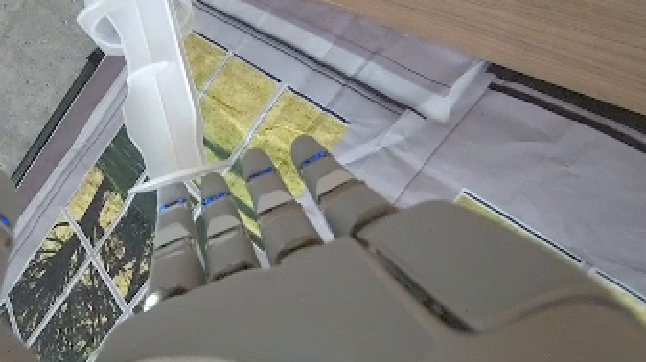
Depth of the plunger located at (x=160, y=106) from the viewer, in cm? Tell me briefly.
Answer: The plunger located at (x=160, y=106) has a depth from the camera of 16.3 cm.
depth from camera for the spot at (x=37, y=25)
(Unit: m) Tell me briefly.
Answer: The depth of the spot at (x=37, y=25) is 0.725 m.
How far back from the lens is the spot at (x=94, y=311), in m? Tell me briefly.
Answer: In this image, the depth of the spot at (x=94, y=311) is roughly 0.611 m.
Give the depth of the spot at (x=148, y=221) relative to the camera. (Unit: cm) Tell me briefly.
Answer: The camera is separated from the spot at (x=148, y=221) by 63.6 cm.
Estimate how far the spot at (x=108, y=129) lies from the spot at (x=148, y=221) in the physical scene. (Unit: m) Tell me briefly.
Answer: distance from the spot at (x=148, y=221) to the spot at (x=108, y=129) is roughly 0.226 m
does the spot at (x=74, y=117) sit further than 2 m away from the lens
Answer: No.
